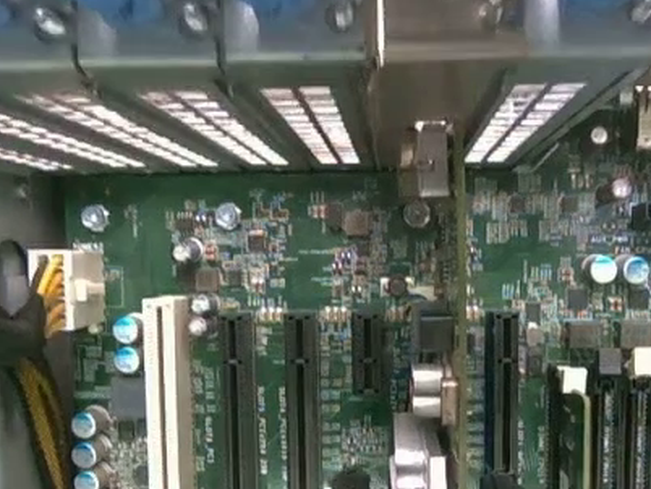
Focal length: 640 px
whether the point at (603, 162) is farther from the viewer than the point at (221, 130)
Reply YES or NO. YES
How far away does the point at (619, 332) sit from the point where this was shot? 18.3 cm
Which of the point at (504, 399) and the point at (567, 99) is the camera farther from? the point at (504, 399)
I'd like to know the distance between the point at (567, 99) and the point at (603, 162). 8.7 cm
